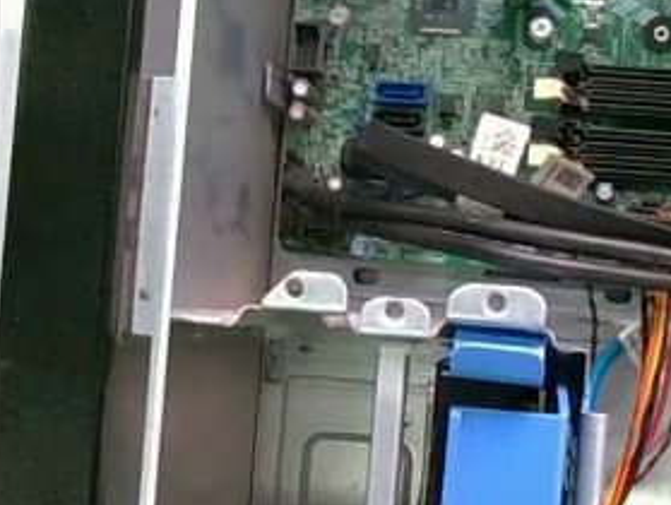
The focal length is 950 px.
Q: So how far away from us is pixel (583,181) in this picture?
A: 24.3 centimetres
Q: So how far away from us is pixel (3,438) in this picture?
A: 16.3 centimetres
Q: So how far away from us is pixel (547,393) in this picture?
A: 17.1 centimetres
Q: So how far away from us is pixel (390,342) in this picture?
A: 17.1 centimetres
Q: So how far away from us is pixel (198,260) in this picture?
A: 25.5 centimetres
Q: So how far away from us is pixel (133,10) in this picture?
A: 16.6 centimetres
